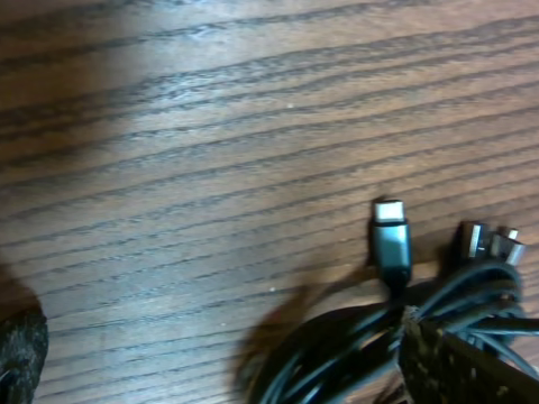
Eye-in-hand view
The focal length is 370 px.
the small connector @ (390, 240) above/below tool axis (wrist cam) = up 0.007 m
the small connector @ (390, 240) depth along approach from fingertips = 0.033 m
the small connector @ (390, 240) side relative to gripper (left/right) = right
